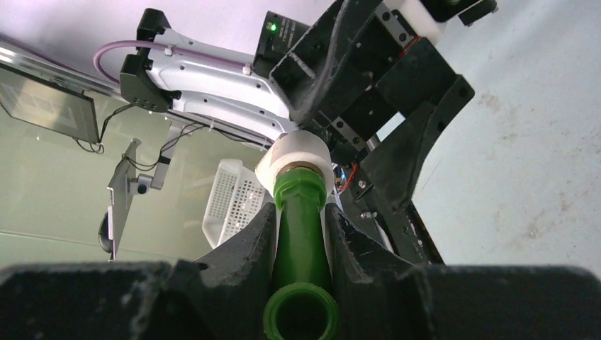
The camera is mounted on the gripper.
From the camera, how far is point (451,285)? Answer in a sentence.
I'd say 1.3 in.
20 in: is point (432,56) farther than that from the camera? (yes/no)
No.
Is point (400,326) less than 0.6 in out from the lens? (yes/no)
No.
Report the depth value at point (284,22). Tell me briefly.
Depth: 11.1 in.
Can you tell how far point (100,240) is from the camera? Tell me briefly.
26.1 in from the camera.
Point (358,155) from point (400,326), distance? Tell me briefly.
Around 21.2 in.
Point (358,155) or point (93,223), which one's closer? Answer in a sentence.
Point (358,155) is nearer the lens.
